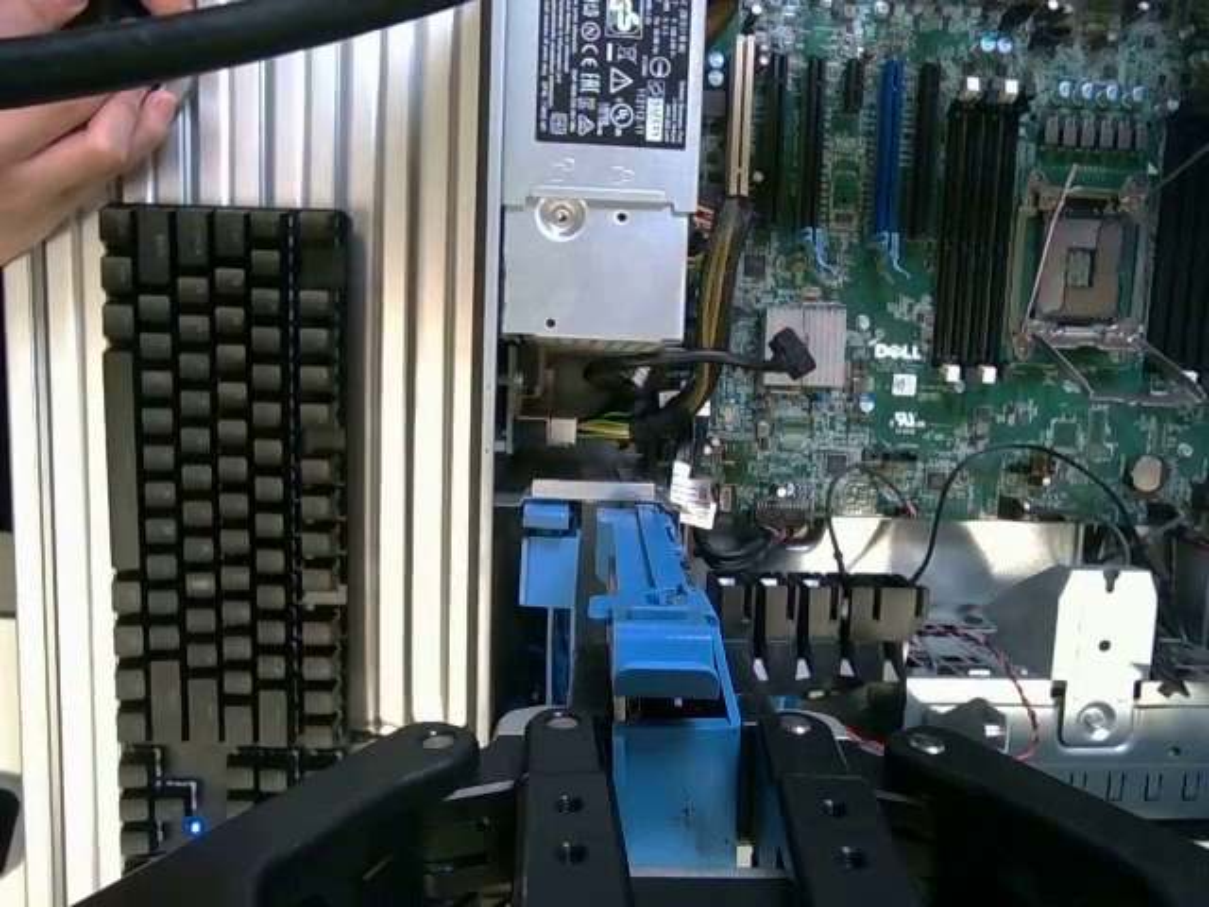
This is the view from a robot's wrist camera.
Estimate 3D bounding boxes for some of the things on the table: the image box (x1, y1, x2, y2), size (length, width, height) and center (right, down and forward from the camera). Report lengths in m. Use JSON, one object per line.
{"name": "black keyboard", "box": [100, 206, 349, 867], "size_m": [0.347, 0.123, 0.035], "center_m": [-0.200, 0.048, 0.403]}

